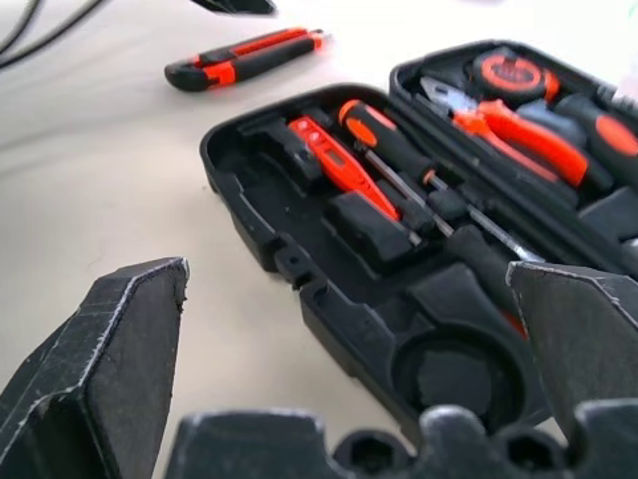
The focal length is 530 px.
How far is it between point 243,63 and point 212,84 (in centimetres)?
3.0

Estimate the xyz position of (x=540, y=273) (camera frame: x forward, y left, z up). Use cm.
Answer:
(9.2, -3.9, -0.6)

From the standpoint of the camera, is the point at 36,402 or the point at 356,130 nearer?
the point at 36,402

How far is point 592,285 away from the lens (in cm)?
7.5

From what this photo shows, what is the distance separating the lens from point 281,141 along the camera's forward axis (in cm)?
32.9

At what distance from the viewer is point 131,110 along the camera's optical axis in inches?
14.74

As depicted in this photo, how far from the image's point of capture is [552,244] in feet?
0.916

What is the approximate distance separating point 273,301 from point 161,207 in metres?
0.097

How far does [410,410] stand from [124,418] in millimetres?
159

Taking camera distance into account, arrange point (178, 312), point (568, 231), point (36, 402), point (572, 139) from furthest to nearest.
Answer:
point (572, 139) > point (568, 231) > point (178, 312) > point (36, 402)

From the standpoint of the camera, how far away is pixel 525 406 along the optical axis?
0.697ft

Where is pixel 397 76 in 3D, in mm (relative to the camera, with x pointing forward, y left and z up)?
(380, -56, 117)

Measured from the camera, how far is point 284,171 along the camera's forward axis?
33.0 cm

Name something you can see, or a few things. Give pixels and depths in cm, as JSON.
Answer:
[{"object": "utility knife", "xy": [248, 57], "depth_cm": 40.8}, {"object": "orange tester screwdriver", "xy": [340, 167], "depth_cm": 31.7}]

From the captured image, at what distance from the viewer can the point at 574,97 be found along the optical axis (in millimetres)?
377

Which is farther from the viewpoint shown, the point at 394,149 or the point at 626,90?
the point at 626,90

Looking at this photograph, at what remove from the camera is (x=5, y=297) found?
262mm

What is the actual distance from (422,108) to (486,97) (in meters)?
0.061
